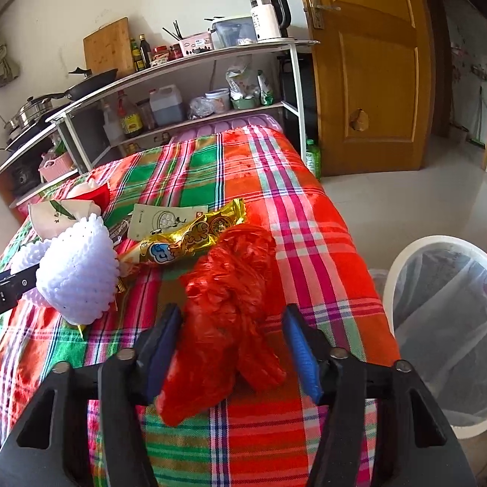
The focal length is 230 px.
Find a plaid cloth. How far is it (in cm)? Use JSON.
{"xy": [255, 438], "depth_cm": 9.3}
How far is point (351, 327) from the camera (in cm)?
12.5
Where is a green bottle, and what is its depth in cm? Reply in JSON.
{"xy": [313, 153], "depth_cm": 97.8}
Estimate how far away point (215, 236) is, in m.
0.167
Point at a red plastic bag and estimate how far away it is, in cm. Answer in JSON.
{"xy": [222, 342], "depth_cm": 10.2}
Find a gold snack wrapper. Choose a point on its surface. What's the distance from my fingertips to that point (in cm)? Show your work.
Where the fingertips would meet: at (231, 315), depth ≈ 12.9 cm
Gold snack wrapper: at (159, 249), depth ≈ 17.0 cm
Forward = object depth - fingertip depth = 17.0 - 12.9 = 4.1 cm
Right of the fingertips ≈ -5.4 cm
Down from the fingertips ≈ -3.9 cm
Straight-line distance = sqrt(forward^2 + right^2 + down^2) = sqrt(4.1^2 + (-5.4)^2 + (-3.9)^2) = 7.8 cm
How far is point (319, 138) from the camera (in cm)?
99.1
